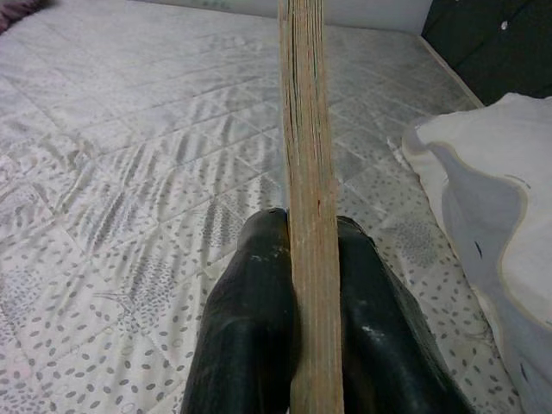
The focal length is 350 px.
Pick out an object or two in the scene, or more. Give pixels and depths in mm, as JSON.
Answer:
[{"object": "board", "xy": [307, 154], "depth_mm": 72}]

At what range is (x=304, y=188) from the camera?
0.07 meters

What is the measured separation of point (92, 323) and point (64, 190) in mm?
240

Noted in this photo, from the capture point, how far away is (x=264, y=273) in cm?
6.3

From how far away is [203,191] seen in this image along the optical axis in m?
0.56

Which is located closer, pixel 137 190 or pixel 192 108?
pixel 137 190

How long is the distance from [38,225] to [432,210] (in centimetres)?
59.2

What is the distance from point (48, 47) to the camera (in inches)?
34.26

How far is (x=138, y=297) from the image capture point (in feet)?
1.36

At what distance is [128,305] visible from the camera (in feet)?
1.33

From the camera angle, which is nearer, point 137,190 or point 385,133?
point 137,190

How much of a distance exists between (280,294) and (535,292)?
42.9cm

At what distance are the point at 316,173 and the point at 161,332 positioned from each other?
1.238 ft

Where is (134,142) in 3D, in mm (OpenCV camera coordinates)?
(-260, -114, 630)

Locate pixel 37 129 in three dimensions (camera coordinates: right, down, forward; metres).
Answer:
(-0.435, -0.137, 0.628)

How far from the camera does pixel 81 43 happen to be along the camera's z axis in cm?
90.4

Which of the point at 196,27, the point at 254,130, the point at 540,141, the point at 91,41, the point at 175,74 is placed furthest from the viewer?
the point at 196,27

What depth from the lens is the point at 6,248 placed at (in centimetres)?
44.4
